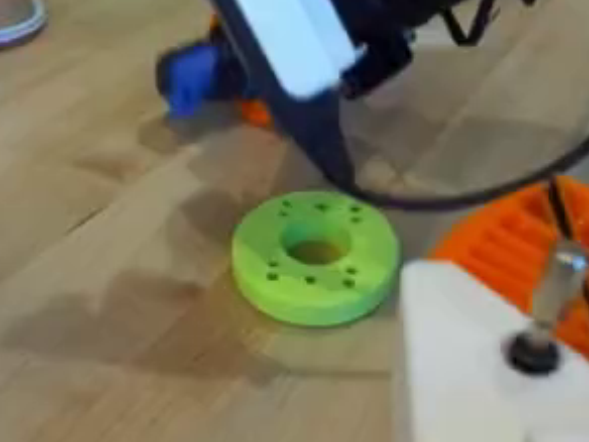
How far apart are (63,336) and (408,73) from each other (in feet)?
1.072

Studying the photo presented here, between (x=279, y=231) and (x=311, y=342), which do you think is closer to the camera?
(x=311, y=342)

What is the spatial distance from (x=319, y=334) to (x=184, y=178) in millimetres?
147

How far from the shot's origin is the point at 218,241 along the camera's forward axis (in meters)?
0.418

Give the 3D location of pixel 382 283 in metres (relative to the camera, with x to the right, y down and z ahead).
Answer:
(0.045, 0.031, 0.371)

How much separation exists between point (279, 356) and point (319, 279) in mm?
42

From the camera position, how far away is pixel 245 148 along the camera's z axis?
486mm

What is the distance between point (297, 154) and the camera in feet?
1.577

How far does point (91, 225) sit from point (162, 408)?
0.134m

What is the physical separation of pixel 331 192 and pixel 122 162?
134 mm

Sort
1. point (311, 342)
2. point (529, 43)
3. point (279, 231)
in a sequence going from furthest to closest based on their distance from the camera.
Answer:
point (529, 43) → point (279, 231) → point (311, 342)

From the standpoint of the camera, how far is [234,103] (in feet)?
1.719

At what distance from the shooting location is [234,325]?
373mm

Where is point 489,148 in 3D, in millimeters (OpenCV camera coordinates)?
(134, -50, 491)

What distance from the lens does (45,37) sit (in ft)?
1.949

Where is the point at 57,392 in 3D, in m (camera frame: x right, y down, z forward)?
(-0.104, 0.076, 0.344)

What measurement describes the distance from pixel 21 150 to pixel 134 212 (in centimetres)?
9.9

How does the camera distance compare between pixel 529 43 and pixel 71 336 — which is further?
pixel 529 43

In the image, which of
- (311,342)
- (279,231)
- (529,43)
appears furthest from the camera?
(529,43)

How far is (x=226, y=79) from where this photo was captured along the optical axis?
1.508 feet

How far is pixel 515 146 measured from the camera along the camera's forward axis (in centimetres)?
49.3

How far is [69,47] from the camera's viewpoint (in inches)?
22.87
